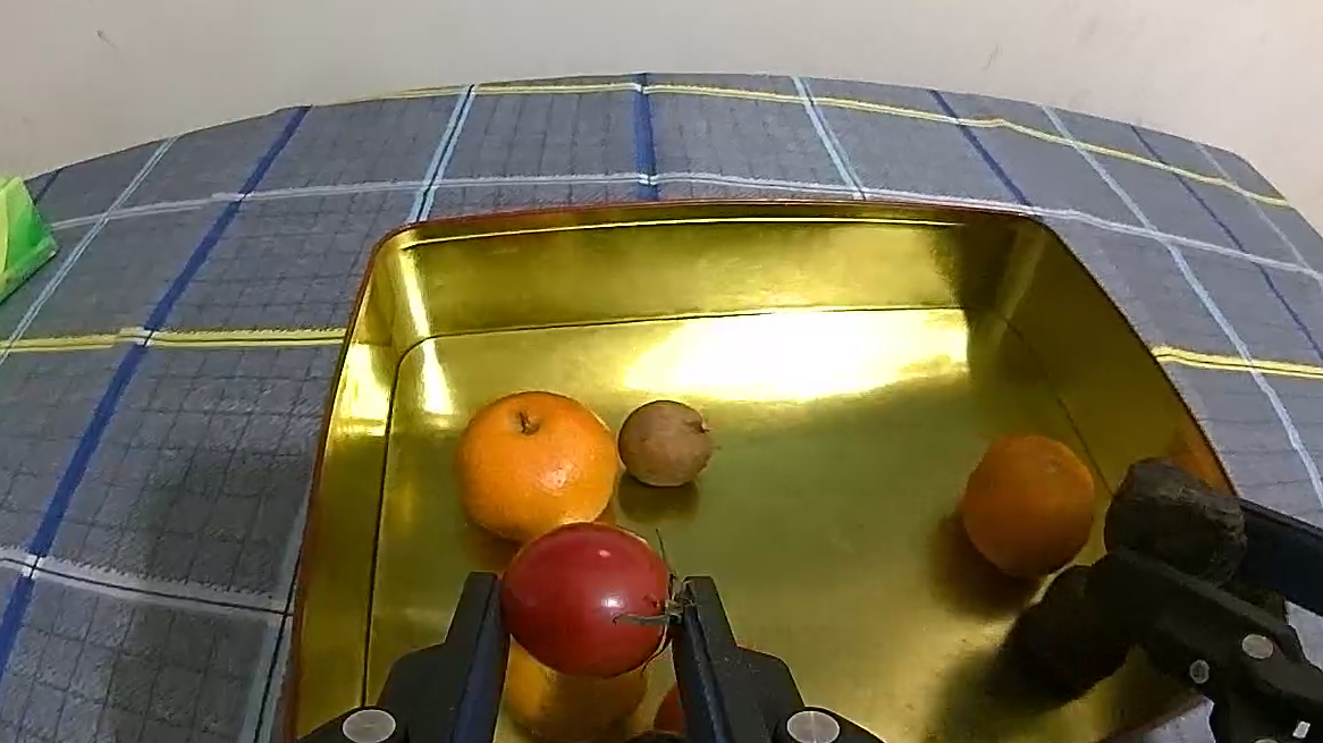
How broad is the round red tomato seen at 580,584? 2.7cm.
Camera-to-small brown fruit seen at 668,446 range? 18.6cm.
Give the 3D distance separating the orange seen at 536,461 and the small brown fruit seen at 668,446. 3.8cm.
